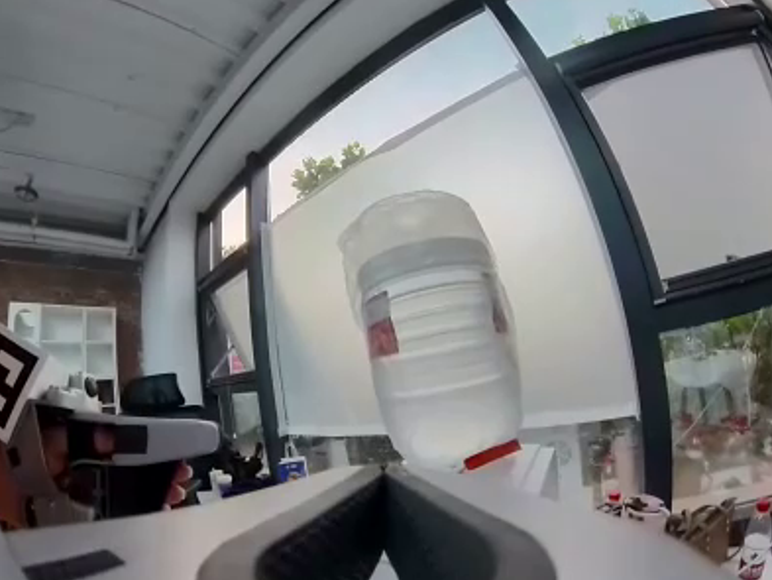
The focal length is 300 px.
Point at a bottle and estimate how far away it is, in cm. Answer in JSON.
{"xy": [435, 321], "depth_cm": 42.3}
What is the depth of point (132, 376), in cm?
236.6
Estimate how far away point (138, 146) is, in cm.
166.6
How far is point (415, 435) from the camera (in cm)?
42.4
